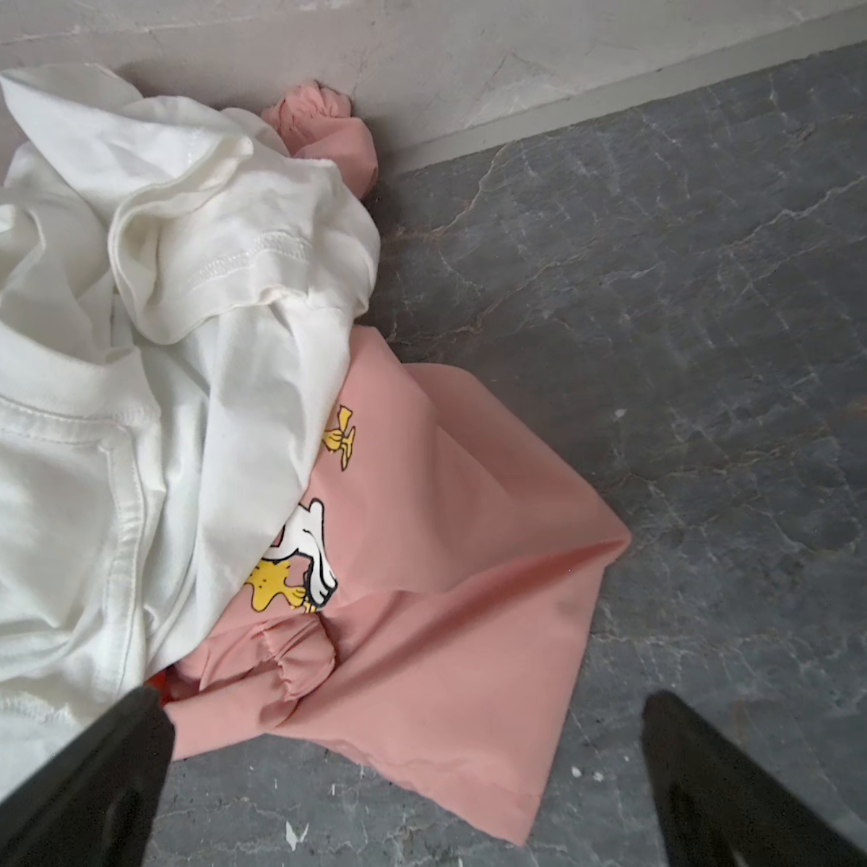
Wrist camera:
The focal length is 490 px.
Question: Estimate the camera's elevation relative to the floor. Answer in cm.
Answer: 21.5 cm

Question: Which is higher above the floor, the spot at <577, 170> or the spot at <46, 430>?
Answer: the spot at <46, 430>

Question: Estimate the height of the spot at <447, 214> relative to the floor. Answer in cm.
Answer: 0.0 cm

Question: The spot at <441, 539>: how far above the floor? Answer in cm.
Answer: 6.1 cm

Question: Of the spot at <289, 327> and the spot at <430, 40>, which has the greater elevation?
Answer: the spot at <289, 327>

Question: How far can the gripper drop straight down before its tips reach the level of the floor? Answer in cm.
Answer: 11.6 cm

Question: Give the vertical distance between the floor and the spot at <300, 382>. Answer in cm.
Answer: 6.9 cm

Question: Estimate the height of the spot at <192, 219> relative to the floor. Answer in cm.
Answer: 9.8 cm

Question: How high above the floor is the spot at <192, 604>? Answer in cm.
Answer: 4.9 cm

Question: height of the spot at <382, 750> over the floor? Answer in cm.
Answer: 1.8 cm

